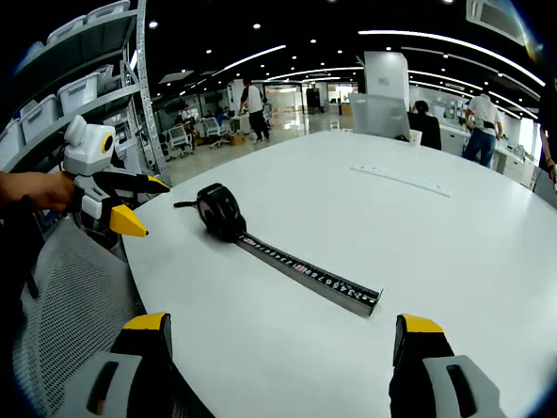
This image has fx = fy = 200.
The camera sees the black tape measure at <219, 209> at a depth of 29.7 centimeters.
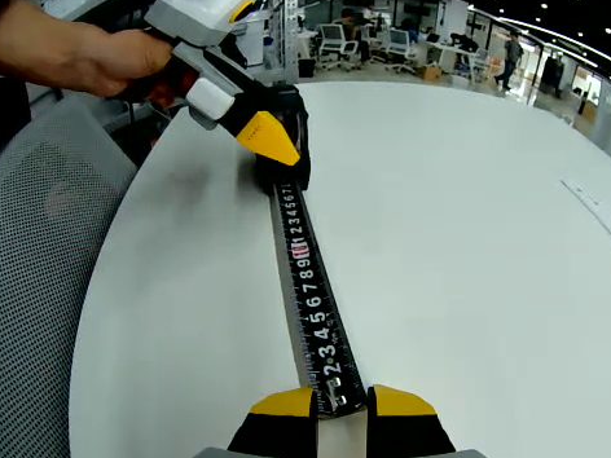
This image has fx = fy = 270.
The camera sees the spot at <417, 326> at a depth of 14.4 centimeters.
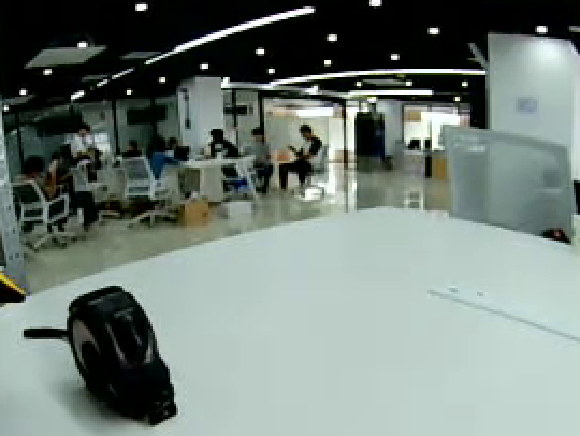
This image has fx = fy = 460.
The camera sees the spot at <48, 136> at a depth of 510.4 centimeters.
